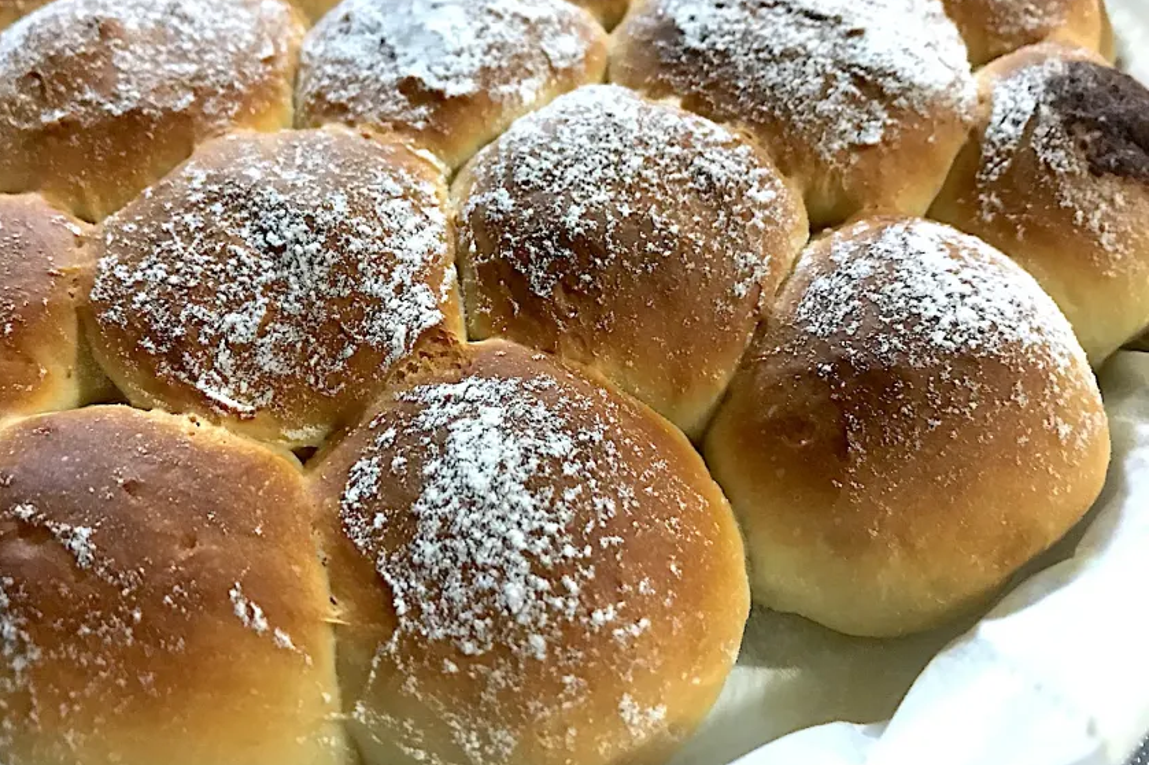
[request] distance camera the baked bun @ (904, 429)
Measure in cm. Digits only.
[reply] 24.0
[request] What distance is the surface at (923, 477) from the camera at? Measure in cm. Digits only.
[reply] 23.8
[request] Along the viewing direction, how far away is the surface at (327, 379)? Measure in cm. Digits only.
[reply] 24.6
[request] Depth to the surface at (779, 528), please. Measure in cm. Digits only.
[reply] 24.3
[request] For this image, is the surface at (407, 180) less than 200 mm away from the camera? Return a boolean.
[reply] false
